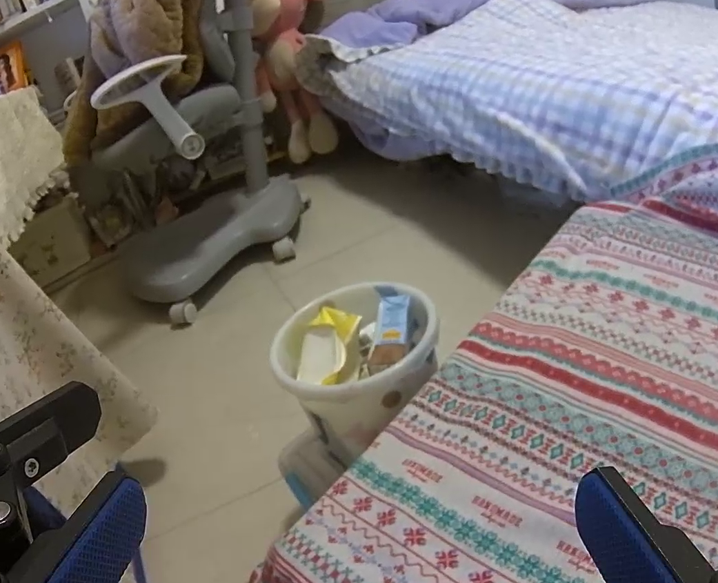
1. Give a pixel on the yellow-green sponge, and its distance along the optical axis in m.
I don't see any yellow-green sponge in this image.
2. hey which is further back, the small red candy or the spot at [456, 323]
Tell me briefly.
The camera can't see the small red candy from here.
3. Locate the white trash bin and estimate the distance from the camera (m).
[356, 398], 0.472 meters
